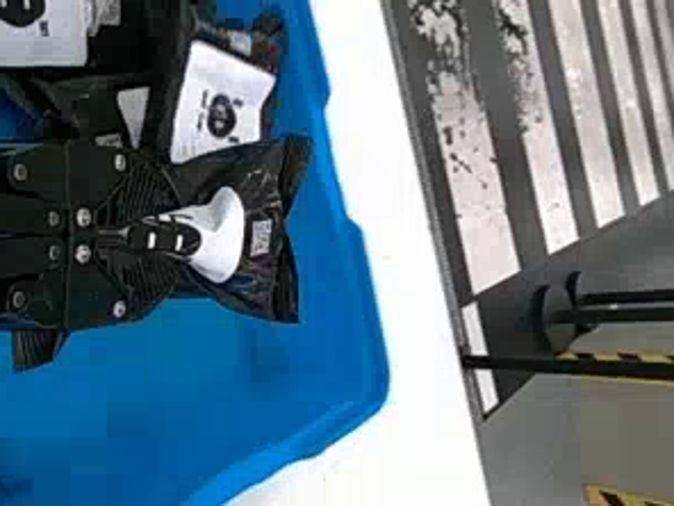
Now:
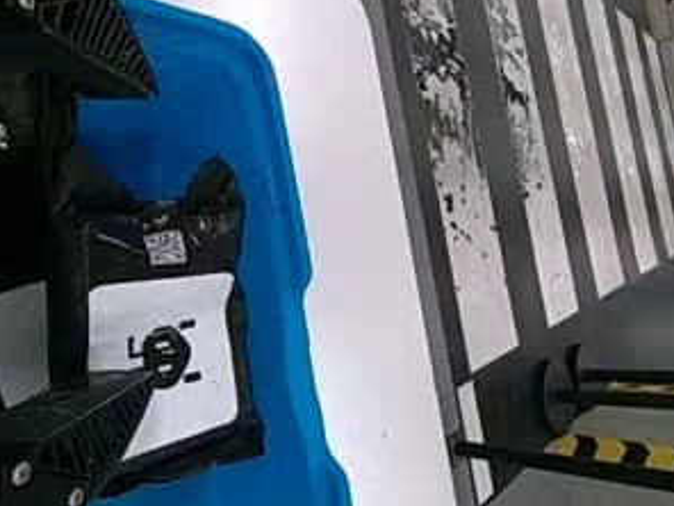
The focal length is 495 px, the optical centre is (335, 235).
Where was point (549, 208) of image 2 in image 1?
[548, 141]
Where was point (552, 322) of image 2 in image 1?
[551, 249]
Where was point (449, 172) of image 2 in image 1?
[447, 105]
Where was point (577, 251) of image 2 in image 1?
[576, 183]
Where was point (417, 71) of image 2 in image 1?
[413, 6]
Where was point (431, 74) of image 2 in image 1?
[426, 8]
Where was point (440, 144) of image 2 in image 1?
[437, 78]
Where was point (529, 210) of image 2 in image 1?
[528, 143]
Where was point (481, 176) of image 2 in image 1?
[479, 110]
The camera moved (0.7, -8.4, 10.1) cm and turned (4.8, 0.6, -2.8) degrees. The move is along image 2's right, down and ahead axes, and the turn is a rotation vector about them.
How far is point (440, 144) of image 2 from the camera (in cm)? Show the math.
In image 1: (437, 78)
Lens distortion: small
With the camera's turn undone = (437, 78) rotated by (-4.8, -0.6, 2.8) degrees = (436, 128)
Parallax in y = 128 − 144 = -16 px
Pixels from centre = 128 − 235 = -107 px
Depth = (focal length × move down − pixels from centre × move ahead) ÷ parallax = (495 × (-8.4) − (-107) × 10.1) ÷ (-16) = (-4158 − (-1080.7)) ÷ (-16) = -3077.3 ÷ (-16) = 192.3 cm
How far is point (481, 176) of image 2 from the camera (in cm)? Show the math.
In image 1: (479, 110)
Lens distortion: small
With the camera's turn undone = (479, 110) rotated by (-4.8, -0.6, 2.8) degrees = (476, 160)
Parallax in y = 160 − 176 = -16 px
Pixels from centre = 160 − 235 = -75 px
Depth = (focal length × move down − pixels from centre × move ahead) ÷ parallax = (495 × (-8.4) − (-75) × 10.1) ÷ (-16) = (-4158 − (-757.5)) ÷ (-16) = -3400.5 ÷ (-16) = 212.5 cm
